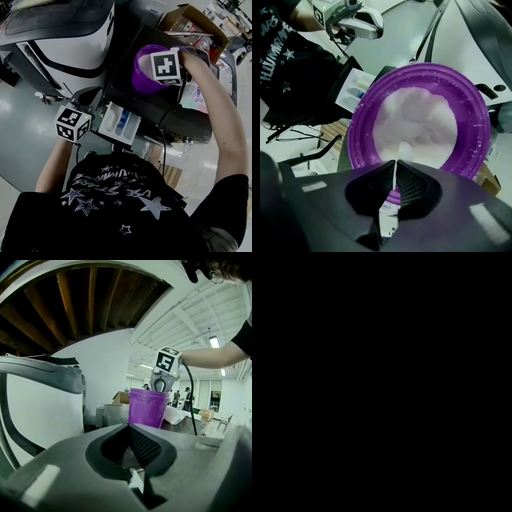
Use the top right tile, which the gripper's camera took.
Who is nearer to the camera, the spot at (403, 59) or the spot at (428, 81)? The spot at (428, 81)
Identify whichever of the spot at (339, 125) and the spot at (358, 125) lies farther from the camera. The spot at (339, 125)
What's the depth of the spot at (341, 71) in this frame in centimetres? Approx. 25.0 cm
